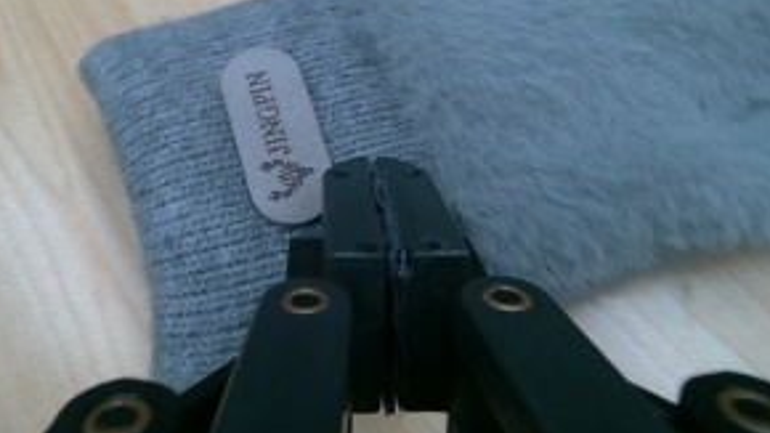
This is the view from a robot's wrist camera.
**Question:** Right or left: which direction should I push the mitten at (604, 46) to close its gap with the photo's centre line?
**Answer:** left

**Question:** Sliding the mitten straight sideways out of the frame, which way is the longer trip, left or right?
**Answer:** left

